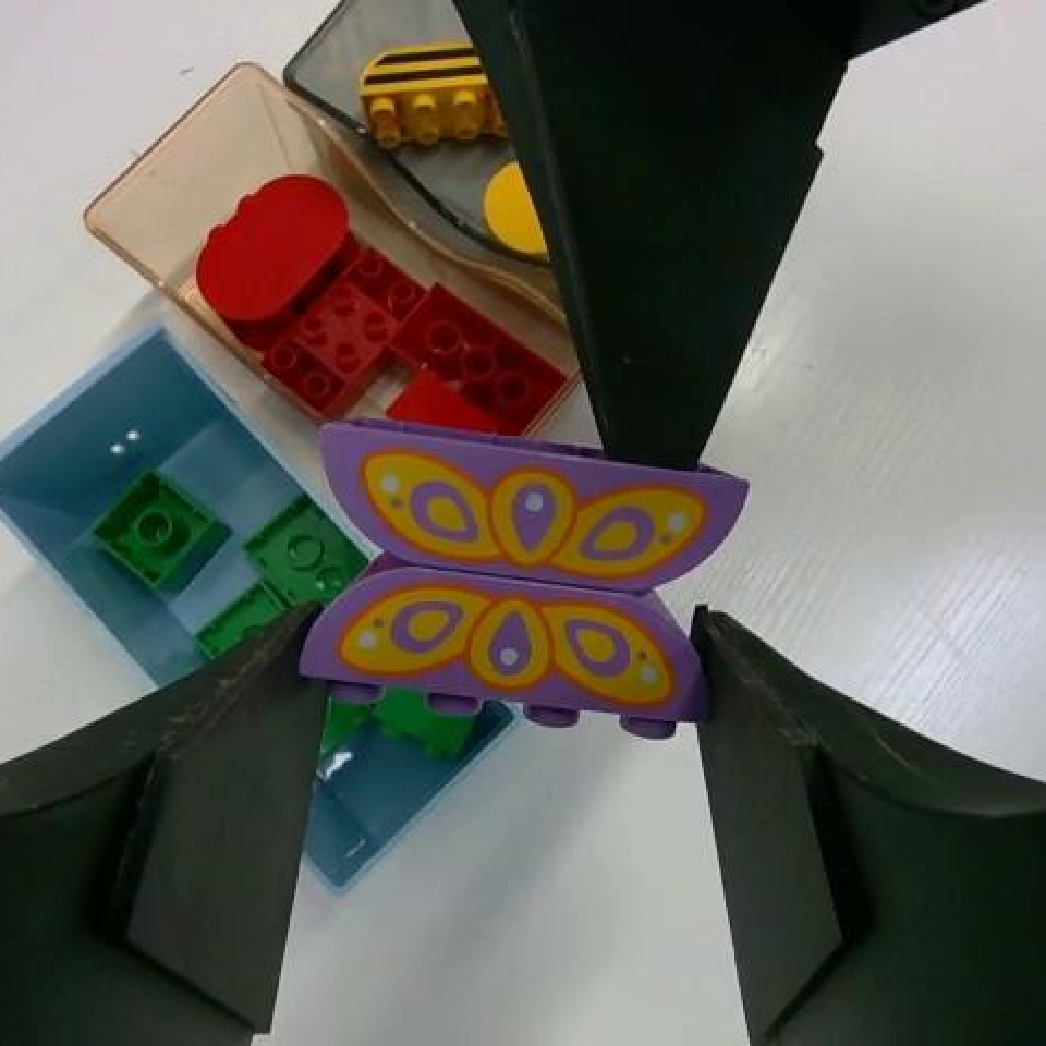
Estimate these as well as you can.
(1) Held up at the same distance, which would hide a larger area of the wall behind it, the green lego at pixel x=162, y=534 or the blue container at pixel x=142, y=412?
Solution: the blue container
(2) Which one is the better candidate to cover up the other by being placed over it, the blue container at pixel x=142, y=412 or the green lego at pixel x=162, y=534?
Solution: the blue container
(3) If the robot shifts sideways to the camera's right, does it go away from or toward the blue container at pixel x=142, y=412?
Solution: away from
